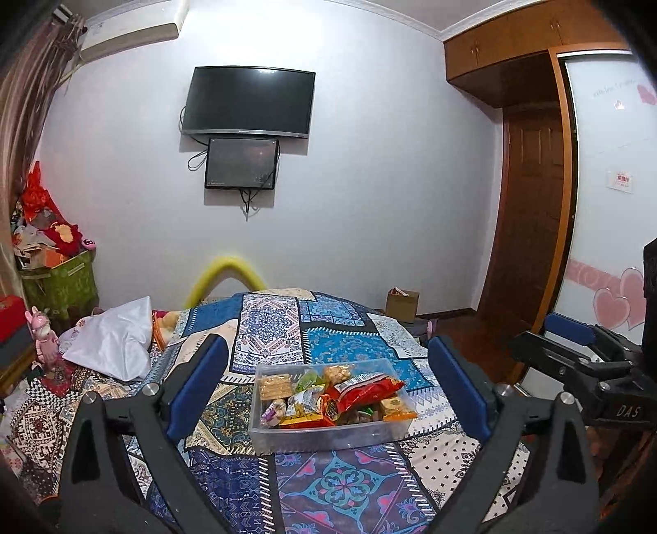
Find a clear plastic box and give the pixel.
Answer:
(328, 436)

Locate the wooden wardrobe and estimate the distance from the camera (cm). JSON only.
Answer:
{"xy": [529, 205], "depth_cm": 152.4}

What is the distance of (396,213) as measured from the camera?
65.72 inches

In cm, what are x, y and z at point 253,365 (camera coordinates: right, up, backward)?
(-17.2, -22.8, -52.5)

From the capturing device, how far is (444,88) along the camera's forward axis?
1491mm

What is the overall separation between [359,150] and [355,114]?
0.801ft

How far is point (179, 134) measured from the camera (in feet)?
3.709

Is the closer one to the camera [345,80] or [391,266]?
[345,80]

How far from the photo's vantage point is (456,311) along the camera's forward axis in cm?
215.1

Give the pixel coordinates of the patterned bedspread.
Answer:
(341, 489)

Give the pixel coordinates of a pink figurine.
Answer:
(42, 341)

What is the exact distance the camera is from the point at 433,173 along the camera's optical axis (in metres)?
1.669

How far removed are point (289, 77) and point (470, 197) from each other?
64.99 inches

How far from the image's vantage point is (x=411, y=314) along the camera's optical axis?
152.8 centimetres

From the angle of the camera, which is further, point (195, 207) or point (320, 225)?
point (320, 225)

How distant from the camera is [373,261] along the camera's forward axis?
1719 mm

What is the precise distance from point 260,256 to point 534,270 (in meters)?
2.022

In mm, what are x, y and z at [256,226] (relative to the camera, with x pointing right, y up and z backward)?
(-431, 227, -1429)

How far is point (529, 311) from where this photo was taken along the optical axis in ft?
4.995

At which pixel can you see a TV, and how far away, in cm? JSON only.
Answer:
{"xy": [249, 102], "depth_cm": 113.3}

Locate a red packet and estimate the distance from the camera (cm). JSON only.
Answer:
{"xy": [367, 390], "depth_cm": 36.0}

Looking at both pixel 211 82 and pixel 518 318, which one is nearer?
pixel 211 82

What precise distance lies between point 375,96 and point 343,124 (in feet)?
1.092
